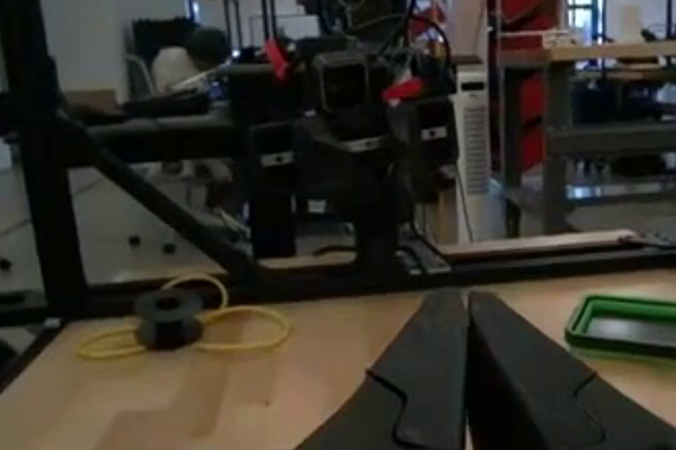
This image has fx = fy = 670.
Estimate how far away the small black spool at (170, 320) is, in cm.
62.5
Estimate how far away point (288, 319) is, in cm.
72.2
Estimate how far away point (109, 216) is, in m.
4.053
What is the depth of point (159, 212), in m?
0.752
